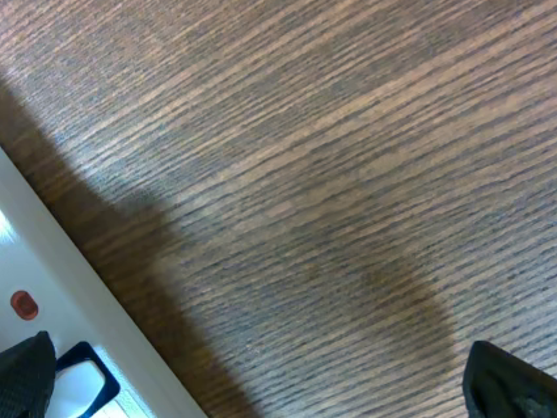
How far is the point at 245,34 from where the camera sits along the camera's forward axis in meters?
0.106

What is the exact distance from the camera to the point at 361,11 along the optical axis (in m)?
0.101

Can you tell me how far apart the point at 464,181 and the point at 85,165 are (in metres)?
0.099

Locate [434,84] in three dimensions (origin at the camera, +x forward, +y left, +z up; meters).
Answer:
(0.100, -0.036, 0.029)

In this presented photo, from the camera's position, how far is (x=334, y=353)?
0.362 feet

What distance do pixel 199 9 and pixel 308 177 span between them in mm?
51

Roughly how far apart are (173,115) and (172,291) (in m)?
0.047

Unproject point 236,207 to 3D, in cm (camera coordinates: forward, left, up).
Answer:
(11.1, 1.1, 0.0)

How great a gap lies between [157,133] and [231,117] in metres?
0.021

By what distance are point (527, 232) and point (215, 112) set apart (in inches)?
3.16

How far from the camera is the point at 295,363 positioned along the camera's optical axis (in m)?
0.112

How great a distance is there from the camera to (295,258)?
0.109 meters

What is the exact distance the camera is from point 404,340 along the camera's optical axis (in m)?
0.107

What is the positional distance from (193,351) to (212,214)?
0.127 feet

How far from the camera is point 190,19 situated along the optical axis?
108 mm

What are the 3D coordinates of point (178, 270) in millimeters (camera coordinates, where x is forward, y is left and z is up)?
(115, 27, -17)

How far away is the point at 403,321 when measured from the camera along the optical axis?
0.107 metres

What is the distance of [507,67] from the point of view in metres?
0.097
